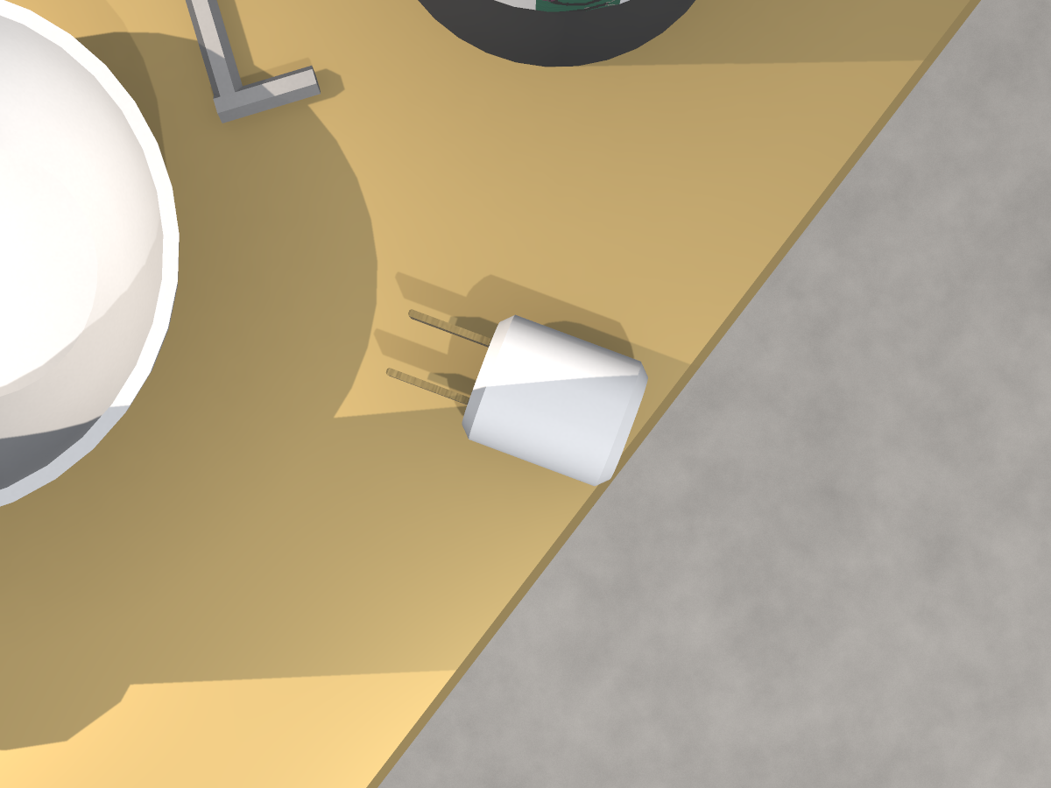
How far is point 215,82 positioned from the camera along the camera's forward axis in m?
0.314

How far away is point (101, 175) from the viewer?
1.008 feet

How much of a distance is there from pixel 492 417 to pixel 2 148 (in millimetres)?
119

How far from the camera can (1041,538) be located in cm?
109.8

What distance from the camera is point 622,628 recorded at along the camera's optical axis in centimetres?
109.5

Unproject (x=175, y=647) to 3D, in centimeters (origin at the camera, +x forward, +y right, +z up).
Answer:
(31.4, -7.4, -5.3)

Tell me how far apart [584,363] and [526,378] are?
0.012 meters

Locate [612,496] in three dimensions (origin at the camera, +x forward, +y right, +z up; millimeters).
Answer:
(1099, 64, -75)

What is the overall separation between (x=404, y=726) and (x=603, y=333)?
93 mm

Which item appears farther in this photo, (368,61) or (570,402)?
(368,61)

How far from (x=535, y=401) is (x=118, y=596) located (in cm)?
9.9

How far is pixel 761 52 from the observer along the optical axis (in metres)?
0.319

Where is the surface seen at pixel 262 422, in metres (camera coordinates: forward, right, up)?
(0.316, -0.056, -0.006)

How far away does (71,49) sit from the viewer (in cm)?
28.3

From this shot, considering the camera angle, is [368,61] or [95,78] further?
[368,61]

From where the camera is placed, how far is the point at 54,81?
0.979 ft

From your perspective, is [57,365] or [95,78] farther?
[57,365]

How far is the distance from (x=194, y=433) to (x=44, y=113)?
0.073m

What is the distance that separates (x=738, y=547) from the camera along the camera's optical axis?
1098 mm

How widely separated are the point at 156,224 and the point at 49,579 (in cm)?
8.0

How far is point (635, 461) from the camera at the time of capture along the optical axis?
110.0 centimetres
